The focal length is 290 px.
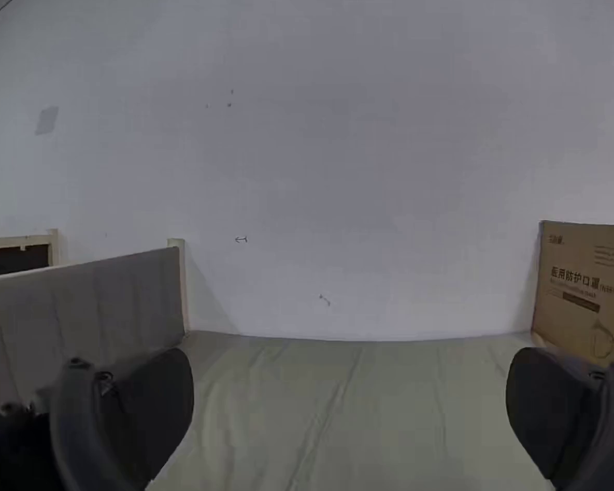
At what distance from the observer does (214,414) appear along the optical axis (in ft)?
2.13

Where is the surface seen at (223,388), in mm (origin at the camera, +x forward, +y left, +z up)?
(773, 247, -410)

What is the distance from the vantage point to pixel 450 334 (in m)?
1.09

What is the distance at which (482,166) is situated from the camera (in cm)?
100.3

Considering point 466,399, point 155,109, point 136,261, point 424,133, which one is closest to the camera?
point 466,399

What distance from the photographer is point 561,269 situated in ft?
2.81

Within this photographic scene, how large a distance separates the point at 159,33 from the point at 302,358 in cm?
160.9

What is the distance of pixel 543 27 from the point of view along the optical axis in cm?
84.9

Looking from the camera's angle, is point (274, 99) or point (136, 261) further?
point (274, 99)

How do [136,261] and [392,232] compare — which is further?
[392,232]

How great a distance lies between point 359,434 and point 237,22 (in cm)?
157.2

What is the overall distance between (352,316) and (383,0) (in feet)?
4.52

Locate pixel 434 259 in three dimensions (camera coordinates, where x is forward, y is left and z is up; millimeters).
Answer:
(1070, -493, -60)

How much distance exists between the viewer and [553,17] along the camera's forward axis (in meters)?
0.82

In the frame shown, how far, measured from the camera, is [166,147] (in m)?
1.16

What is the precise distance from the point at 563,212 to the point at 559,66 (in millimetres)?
742

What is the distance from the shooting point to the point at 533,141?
3.125 feet

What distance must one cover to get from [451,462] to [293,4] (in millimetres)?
1657

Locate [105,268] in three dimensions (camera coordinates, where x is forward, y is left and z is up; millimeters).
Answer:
(718, 568, -75)

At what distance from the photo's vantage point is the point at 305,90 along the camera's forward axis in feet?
3.47

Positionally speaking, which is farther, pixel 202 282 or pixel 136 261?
pixel 202 282

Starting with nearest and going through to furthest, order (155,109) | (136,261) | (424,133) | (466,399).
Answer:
(466,399), (136,261), (424,133), (155,109)

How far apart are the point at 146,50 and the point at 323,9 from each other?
0.90 meters
